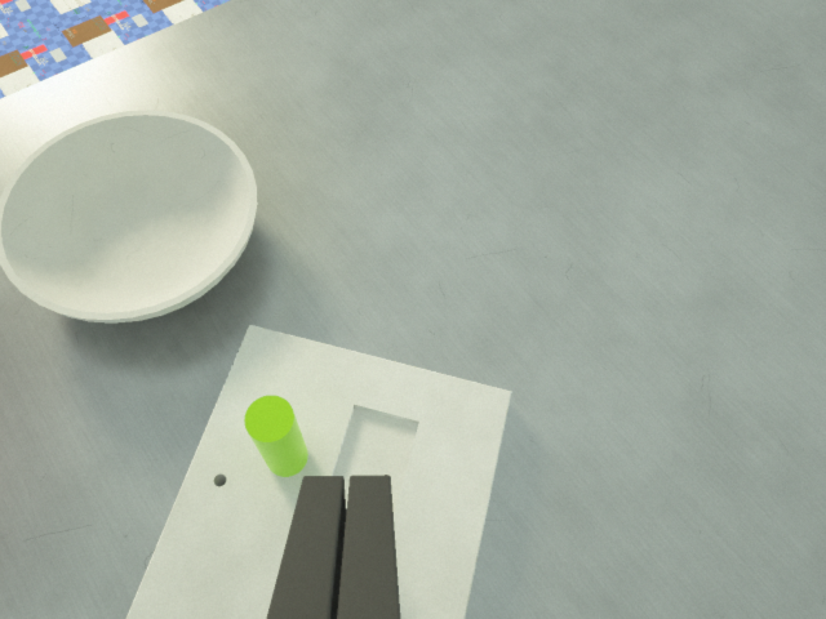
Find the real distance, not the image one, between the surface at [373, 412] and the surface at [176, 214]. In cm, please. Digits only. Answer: 13.4
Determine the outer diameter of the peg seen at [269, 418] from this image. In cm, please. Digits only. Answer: 1.6
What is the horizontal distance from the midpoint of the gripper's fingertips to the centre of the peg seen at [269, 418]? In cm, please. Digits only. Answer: 5.4
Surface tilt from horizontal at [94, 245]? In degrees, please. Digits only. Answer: 0
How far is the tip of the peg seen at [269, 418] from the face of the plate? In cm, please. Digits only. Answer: 4.5
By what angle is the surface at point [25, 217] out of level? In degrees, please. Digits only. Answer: 61
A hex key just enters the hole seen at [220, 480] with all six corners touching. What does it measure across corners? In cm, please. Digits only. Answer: 0.5
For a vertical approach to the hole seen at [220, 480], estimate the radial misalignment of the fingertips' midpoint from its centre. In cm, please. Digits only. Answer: 6.5
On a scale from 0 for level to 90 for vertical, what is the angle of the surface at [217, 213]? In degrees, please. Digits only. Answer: 26
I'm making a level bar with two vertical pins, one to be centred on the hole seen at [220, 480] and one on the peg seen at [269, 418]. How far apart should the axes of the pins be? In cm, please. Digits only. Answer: 2.6
